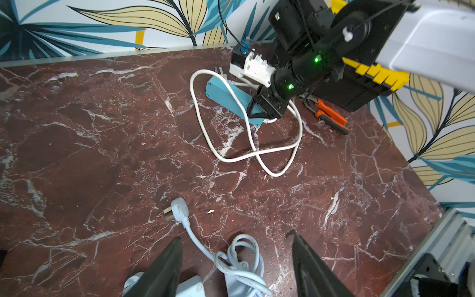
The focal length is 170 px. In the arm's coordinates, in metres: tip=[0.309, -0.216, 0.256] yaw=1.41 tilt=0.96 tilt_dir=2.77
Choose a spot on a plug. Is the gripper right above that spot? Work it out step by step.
Plug: at (178, 208)
Where the gripper would land: (198, 238)
Error right in the image ~ -0.041 m
Error up in the image ~ 0.043 m
Image right, in the arm's axes = (cos(yaw), sin(yaw)) = (cos(1.41), sin(1.41)) = (0.160, 0.987)
Image up, in the arm's axes = (-sin(yaw), cos(yaw)) = (-0.987, 0.160)
Move = error right * image right + error up * image up = -0.041 * (0.160, 0.987) + 0.043 * (-0.987, 0.160) = (-0.049, -0.034) m
Target = tip + move = (0.309, -0.216) + (-0.049, -0.034) = (0.260, -0.250) m
Length of the move = sqrt((-0.049)**2 + (-0.034)**2) = 0.060 m
Lined up (within 0.02 m)? 0.060 >= 0.02, so no
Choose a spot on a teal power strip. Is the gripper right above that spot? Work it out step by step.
Teal power strip: at (218, 94)
Where the gripper would land: (198, 238)
Error right in the image ~ 0.014 m
Error up in the image ~ 0.295 m
Image right, in the arm's axes = (cos(yaw), sin(yaw)) = (cos(1.41), sin(1.41)) = (0.160, 0.987)
Image up, in the arm's axes = (-sin(yaw), cos(yaw)) = (-0.987, 0.160)
Move = error right * image right + error up * image up = 0.014 * (0.160, 0.987) + 0.295 * (-0.987, 0.160) = (-0.289, 0.061) m
Target = tip + move = (0.309, -0.216) + (-0.289, 0.061) = (0.020, -0.155) m
Length of the move = sqrt((-0.289)**2 + 0.061**2) = 0.295 m
Lined up (within 0.02 m)? 0.295 >= 0.02, so no
